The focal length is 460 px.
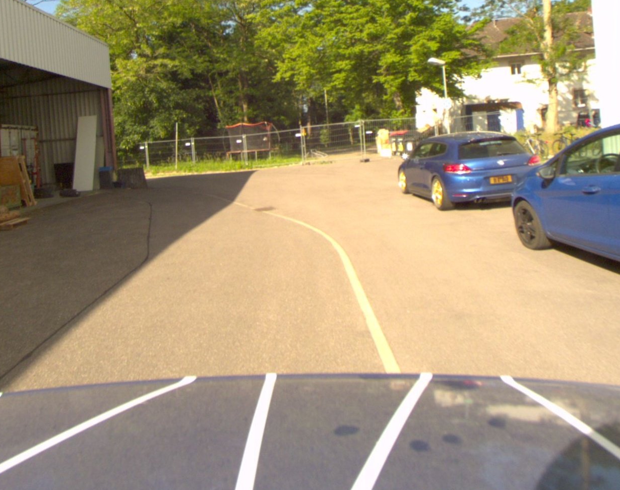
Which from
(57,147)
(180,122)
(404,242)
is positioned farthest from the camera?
(180,122)

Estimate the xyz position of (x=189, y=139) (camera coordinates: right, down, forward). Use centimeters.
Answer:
(-824, -705, 2989)

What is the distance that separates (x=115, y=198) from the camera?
48.4 feet

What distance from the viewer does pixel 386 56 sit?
24.3 meters

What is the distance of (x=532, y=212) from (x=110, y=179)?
1497cm

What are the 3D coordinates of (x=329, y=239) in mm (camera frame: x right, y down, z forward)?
(311, -126, 7988)

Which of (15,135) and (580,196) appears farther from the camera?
(15,135)

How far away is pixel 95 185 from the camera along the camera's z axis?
16.5m

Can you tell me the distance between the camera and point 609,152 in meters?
4.15

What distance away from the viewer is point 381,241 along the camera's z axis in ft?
24.9

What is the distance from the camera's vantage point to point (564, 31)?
2936cm

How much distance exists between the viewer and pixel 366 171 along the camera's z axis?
18729 millimetres

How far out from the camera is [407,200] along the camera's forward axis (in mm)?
10792

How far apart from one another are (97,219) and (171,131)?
1809cm

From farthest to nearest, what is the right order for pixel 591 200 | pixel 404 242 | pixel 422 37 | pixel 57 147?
1. pixel 422 37
2. pixel 57 147
3. pixel 404 242
4. pixel 591 200

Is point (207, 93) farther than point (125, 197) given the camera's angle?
Yes

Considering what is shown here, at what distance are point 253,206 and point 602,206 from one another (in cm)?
884

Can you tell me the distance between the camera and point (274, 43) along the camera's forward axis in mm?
28918

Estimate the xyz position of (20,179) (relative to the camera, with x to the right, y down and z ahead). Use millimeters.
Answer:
(-7797, -1703, 11672)

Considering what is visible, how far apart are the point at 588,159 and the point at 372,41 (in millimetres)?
23513

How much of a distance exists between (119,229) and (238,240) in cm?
286

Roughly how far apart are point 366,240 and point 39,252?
5353 millimetres
